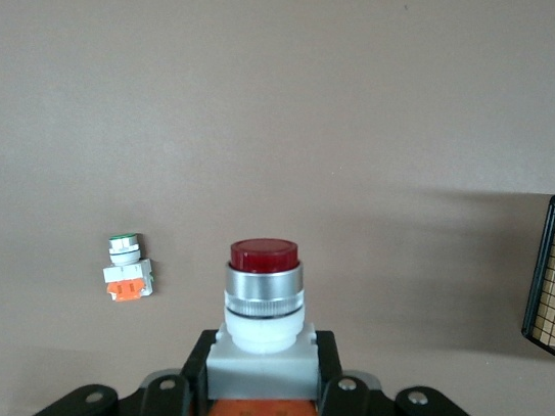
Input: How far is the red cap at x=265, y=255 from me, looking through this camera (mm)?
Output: It's roughly 128mm from the lens.
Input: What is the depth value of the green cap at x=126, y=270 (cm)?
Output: The green cap at x=126, y=270 sits about 38.5cm away.
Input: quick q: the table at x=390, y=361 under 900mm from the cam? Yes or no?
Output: yes
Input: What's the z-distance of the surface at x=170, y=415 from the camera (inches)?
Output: That's 3.8in.
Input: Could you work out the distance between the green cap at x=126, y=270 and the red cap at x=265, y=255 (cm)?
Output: About 29.7cm, straight-line.
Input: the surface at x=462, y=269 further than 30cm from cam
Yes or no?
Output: yes
